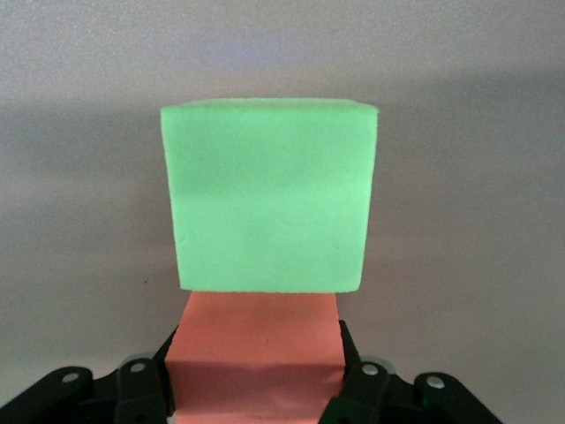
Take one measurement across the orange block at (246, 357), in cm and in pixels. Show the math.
True size ~ 5.8 cm
Edges: (167, 357), (342, 357)
Size in pixels = 342 - 167 = 175 px
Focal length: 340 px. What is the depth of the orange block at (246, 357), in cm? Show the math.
Distance from the camera = focal length * true size / size in pixels = 340 * 5.8 / 175 = 11.3 cm
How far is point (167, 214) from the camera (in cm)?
16.8
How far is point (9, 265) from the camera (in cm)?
18.1
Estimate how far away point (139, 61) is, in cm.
13.9
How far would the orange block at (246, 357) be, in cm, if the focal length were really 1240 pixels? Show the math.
Distance from the camera = focal length * true size / size in pixels = 1240 * 5.8 / 175 = 41.1 cm
